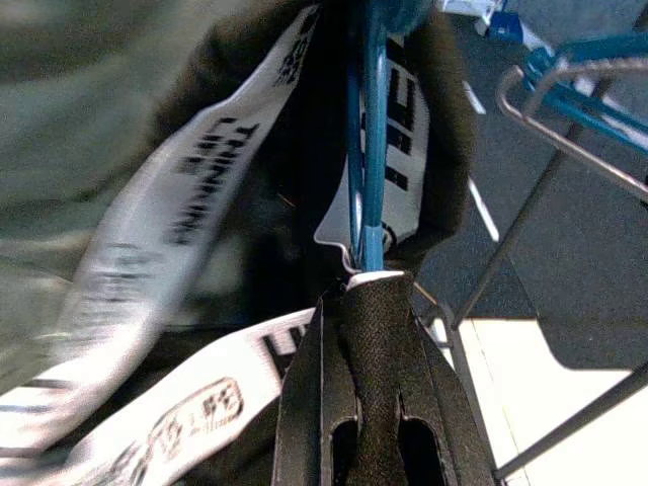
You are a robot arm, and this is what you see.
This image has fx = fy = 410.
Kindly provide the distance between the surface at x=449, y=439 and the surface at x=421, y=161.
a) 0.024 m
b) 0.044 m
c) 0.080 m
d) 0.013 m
c
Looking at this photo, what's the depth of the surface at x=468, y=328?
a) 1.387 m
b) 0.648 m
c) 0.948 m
c
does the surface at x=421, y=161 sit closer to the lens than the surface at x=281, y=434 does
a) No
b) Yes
a
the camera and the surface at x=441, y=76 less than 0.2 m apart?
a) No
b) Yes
b
